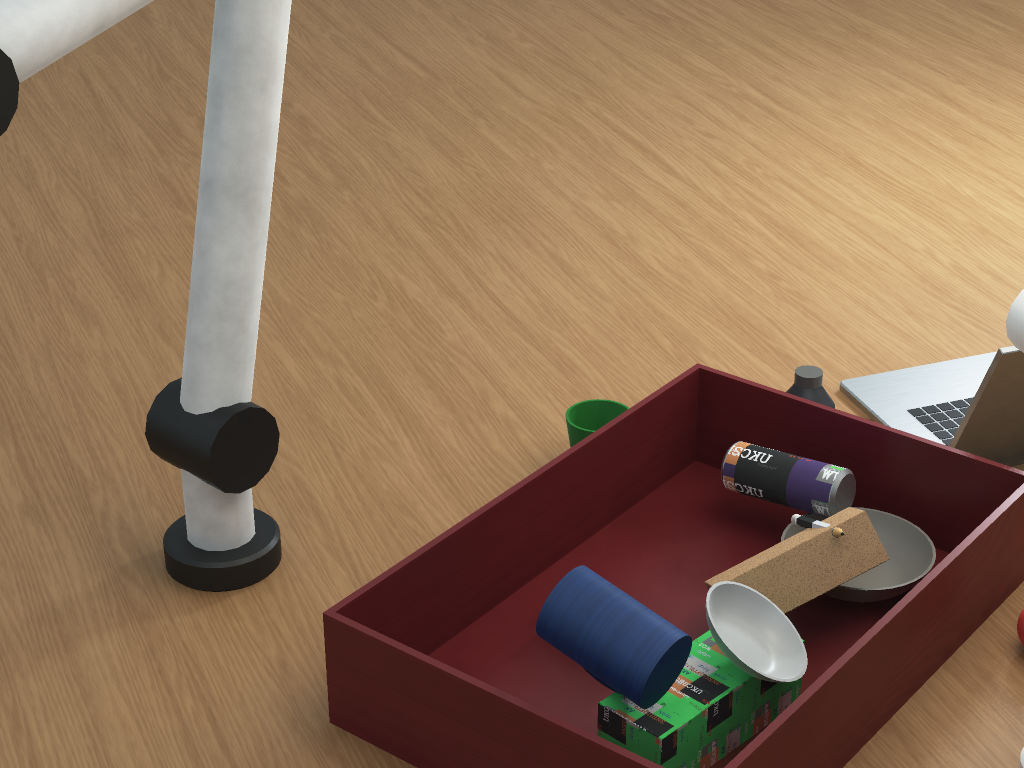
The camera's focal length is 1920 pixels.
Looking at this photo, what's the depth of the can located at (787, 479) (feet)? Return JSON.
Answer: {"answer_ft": 6.4}
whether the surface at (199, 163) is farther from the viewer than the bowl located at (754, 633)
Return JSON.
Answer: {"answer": true}
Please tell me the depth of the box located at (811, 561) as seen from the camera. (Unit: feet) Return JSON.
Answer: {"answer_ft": 5.9}
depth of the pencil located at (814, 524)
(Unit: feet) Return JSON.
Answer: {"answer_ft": 6.1}
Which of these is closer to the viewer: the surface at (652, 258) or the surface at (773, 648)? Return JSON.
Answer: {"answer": "surface at (773, 648)"}
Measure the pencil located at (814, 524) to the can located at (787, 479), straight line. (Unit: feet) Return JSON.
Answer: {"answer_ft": 0.4}
